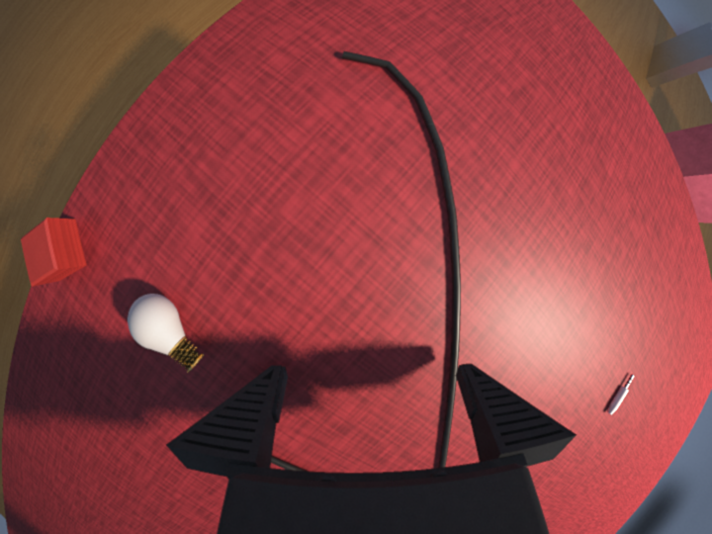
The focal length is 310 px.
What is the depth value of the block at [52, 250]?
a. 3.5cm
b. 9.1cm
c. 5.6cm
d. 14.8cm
b. 9.1cm
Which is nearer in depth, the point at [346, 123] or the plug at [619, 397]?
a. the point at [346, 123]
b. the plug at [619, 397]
a. the point at [346, 123]
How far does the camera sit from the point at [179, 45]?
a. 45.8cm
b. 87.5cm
b. 87.5cm
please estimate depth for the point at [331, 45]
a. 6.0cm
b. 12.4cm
b. 12.4cm
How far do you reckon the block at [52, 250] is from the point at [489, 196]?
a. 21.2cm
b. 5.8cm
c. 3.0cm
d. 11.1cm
a. 21.2cm
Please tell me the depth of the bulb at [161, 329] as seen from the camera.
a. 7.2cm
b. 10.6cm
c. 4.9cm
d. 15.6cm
b. 10.6cm
